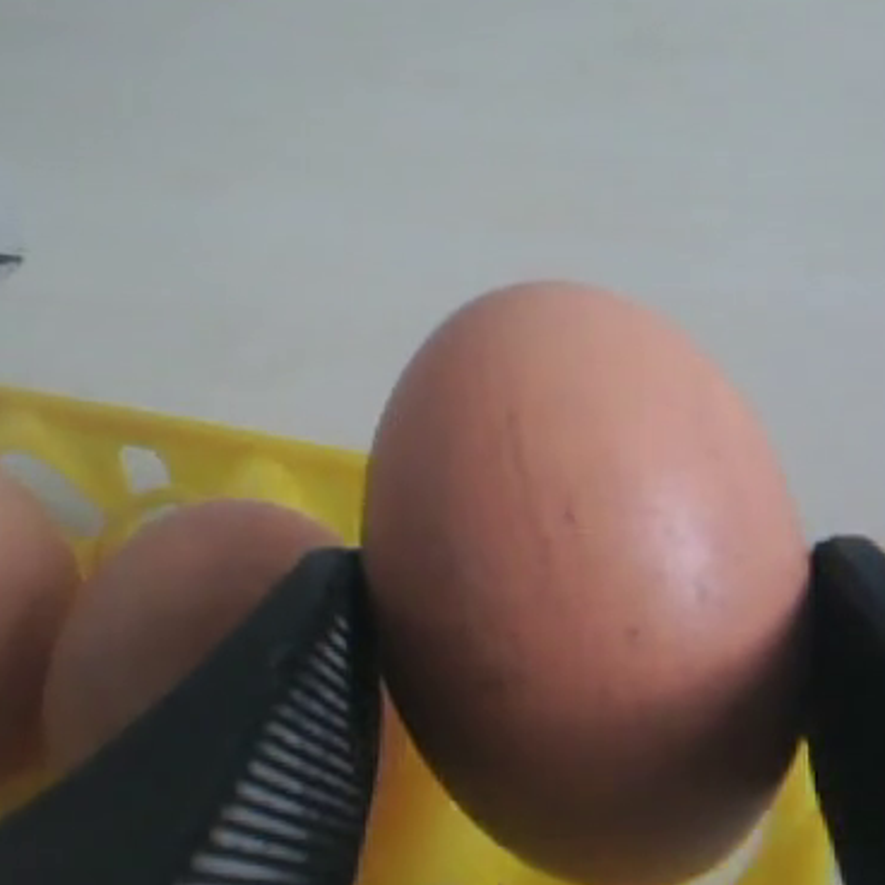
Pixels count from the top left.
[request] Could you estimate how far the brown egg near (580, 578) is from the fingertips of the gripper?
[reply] approx 2.7 cm
